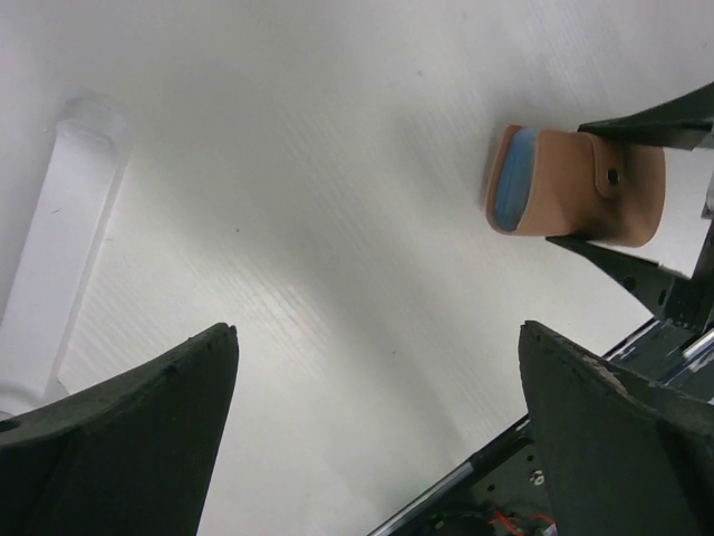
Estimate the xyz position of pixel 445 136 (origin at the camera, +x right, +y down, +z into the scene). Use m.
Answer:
(0.056, -0.083, 0.301)

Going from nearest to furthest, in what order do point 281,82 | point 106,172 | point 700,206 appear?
point 106,172, point 281,82, point 700,206

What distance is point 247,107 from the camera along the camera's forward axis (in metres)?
0.272

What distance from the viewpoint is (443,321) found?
0.340 metres

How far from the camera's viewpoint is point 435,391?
0.356 meters

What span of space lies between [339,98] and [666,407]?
245 mm

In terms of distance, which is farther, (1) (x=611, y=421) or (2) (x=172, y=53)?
(2) (x=172, y=53)

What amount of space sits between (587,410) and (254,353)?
0.249m

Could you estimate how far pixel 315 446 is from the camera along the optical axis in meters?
0.346

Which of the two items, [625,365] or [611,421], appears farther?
[625,365]

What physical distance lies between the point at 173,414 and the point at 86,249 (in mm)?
188

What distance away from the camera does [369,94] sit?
28.4 cm

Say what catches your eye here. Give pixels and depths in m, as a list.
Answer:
- card holder (584, 184): 0.269 m

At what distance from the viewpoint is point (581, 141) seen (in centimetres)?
26.7

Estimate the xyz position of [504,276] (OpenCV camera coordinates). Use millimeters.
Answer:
(106, 6, 340)

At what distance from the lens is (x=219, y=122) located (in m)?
0.271

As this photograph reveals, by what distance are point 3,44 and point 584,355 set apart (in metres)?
0.289

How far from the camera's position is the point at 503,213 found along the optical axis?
293mm
